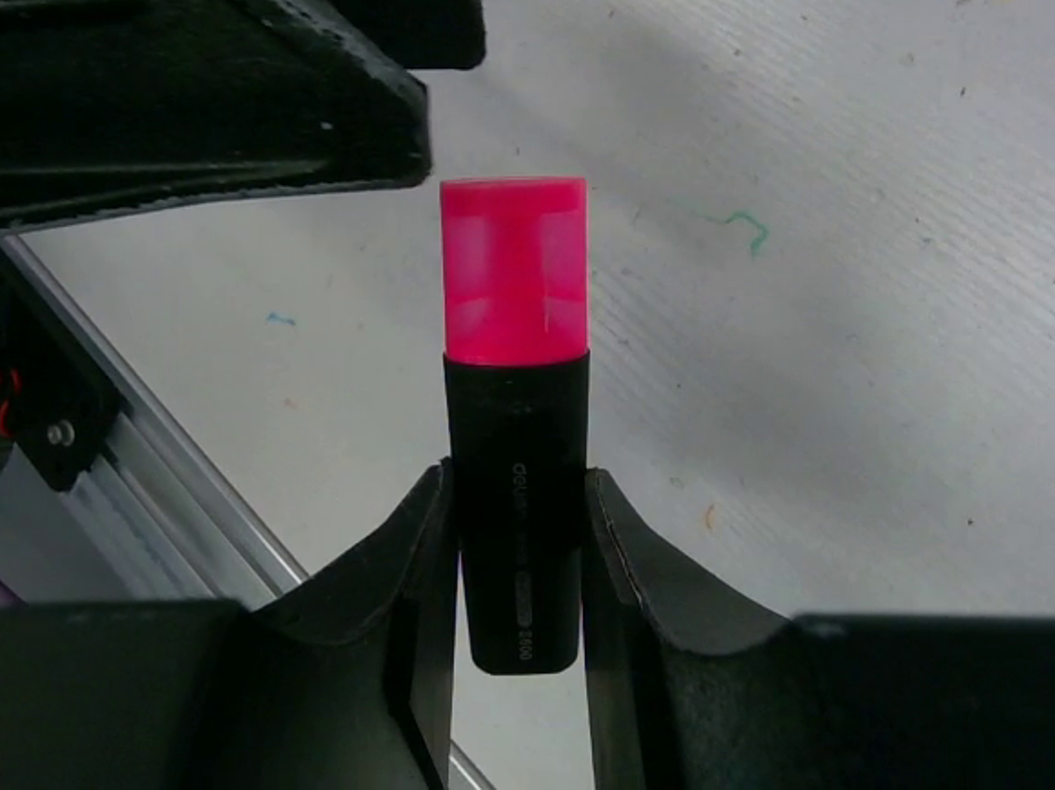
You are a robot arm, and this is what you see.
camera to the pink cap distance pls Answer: 0.121 m
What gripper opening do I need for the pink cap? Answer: 0.025 m
